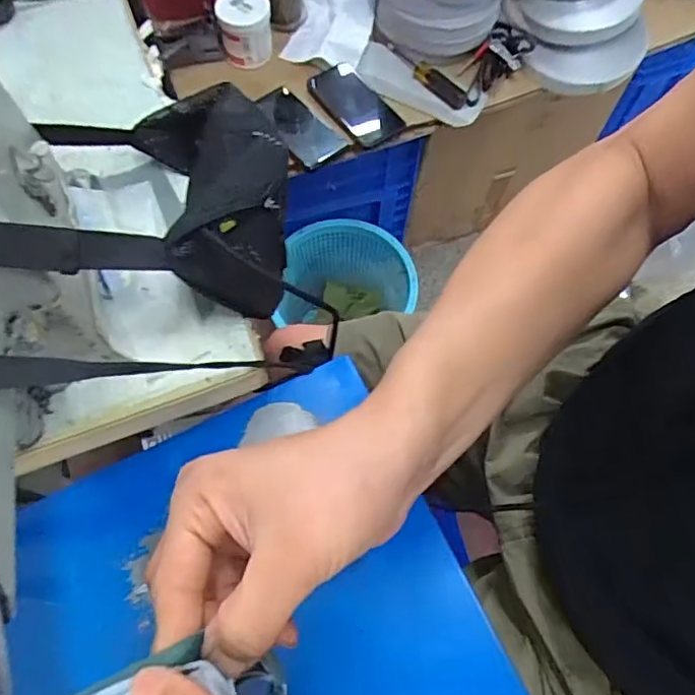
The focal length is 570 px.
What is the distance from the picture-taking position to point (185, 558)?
9.06 inches

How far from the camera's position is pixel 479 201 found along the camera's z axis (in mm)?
1241

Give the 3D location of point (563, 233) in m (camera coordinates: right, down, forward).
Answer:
(0.113, -0.060, 0.306)

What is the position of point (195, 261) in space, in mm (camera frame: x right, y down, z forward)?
(-107, -60, 400)

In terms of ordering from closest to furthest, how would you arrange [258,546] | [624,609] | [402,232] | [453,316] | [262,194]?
[258,546]
[453,316]
[624,609]
[262,194]
[402,232]

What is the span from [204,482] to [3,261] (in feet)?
0.579

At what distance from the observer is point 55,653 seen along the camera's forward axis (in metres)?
0.426

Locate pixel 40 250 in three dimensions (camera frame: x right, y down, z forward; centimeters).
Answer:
(-17.4, -5.5, 32.1)

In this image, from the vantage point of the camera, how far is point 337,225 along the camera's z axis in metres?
1.056

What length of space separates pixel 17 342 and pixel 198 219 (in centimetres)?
13.9

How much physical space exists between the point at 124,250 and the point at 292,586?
247mm

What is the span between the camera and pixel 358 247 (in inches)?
42.87

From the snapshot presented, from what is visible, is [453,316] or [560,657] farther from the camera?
[560,657]

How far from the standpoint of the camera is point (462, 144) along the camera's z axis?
1047 mm

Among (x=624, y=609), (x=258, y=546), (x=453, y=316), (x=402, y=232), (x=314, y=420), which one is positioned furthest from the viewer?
(x=402, y=232)

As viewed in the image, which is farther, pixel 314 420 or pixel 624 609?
pixel 314 420

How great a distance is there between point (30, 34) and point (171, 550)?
1.760 feet

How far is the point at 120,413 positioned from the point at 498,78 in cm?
75.0

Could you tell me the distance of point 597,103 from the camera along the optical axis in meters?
1.105

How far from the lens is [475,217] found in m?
1.295

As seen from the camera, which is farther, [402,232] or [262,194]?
[402,232]

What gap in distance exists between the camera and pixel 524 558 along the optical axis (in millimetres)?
489

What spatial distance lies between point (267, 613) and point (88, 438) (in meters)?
0.279
